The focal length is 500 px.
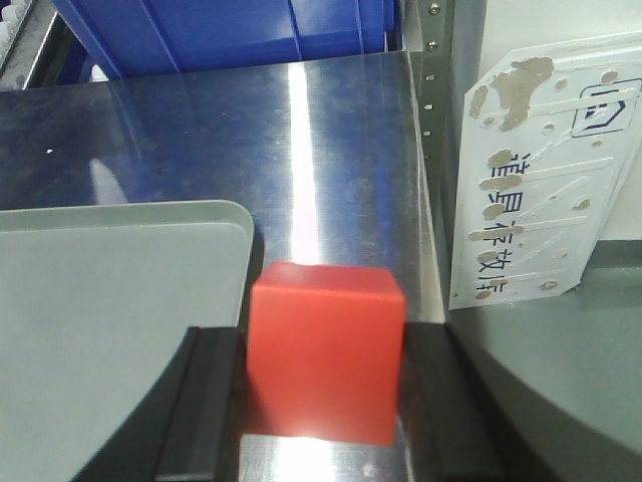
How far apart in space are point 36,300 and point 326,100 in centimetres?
29.2

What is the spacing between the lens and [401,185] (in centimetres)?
38.6

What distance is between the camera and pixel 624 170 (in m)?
0.883

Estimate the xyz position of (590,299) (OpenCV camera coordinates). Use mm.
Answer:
(613, 174, 1141)

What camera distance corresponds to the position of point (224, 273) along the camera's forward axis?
352 mm

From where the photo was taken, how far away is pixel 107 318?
34.2 cm

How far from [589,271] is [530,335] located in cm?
22.6

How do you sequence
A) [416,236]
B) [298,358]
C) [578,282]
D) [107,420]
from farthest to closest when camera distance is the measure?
[578,282]
[416,236]
[107,420]
[298,358]

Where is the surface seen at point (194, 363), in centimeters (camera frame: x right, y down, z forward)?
(-2.4, 2.6, 9.5)

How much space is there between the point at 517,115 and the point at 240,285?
62.0cm

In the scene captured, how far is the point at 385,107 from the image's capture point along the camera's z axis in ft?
1.476

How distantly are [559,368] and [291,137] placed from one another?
89.3 centimetres

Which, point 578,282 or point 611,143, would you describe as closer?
point 611,143

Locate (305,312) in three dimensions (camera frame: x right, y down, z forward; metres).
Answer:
(-0.003, 0.018, 0.101)

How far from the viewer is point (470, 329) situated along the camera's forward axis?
3.774ft

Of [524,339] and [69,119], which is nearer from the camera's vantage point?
[69,119]

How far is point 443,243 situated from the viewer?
107.7 cm

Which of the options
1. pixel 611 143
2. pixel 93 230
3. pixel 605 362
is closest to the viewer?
pixel 93 230

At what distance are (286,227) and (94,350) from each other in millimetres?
154

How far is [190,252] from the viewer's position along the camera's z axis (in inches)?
14.46

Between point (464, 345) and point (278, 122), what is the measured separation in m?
0.388

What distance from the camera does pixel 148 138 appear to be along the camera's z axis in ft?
1.552

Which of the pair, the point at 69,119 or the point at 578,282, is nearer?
the point at 69,119
